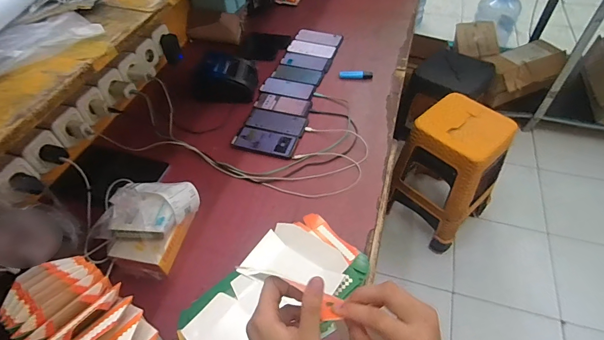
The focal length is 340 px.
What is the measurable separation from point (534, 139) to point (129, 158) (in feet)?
7.165

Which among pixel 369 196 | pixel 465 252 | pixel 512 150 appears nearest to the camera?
pixel 369 196

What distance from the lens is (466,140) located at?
1.289m

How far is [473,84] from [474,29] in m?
0.896

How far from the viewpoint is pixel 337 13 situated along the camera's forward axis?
143.5 centimetres

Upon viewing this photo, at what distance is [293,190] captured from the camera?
2.683 feet

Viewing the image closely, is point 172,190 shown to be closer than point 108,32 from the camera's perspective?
No

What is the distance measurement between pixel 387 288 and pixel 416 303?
2.7cm

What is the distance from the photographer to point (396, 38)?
125.4 cm

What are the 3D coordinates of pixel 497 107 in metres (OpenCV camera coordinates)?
(1.178, -0.375, 2.080)

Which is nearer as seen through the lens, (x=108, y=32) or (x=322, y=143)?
(x=108, y=32)

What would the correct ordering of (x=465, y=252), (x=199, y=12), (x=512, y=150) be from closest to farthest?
(x=199, y=12) < (x=465, y=252) < (x=512, y=150)

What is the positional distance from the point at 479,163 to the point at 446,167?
11.3cm

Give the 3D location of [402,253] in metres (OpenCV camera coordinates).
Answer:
(0.496, 0.409, 1.693)

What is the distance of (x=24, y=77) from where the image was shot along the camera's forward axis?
43.2cm

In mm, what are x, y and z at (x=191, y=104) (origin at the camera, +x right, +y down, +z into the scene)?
(-338, -200, 1050)

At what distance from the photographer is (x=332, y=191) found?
0.803 metres

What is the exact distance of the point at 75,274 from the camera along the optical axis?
0.449 metres

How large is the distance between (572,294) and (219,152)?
1.643 meters

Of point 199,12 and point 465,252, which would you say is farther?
point 465,252

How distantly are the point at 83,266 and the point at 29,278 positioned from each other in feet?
0.191

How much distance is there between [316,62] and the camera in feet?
3.827

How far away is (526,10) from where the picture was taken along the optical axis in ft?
7.679
